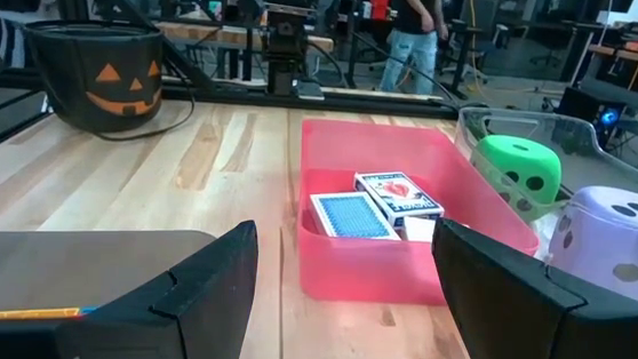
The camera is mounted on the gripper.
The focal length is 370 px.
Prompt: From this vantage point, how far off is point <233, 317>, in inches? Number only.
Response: 3

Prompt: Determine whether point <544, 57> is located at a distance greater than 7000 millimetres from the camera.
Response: no

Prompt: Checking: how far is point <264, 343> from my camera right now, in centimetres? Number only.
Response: 26

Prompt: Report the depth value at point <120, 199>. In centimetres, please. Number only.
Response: 39

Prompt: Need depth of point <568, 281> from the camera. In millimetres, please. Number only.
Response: 70

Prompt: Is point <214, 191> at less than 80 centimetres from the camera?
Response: yes

